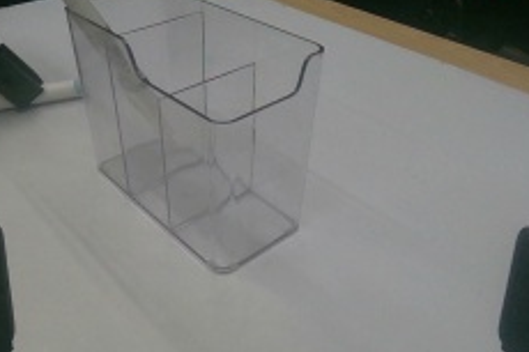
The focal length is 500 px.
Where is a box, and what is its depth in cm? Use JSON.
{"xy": [162, 120], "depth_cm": 22.3}
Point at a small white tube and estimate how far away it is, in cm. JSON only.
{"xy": [58, 90], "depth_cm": 38.8}
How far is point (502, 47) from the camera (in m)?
1.905
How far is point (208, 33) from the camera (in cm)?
26.5
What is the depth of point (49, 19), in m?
0.534
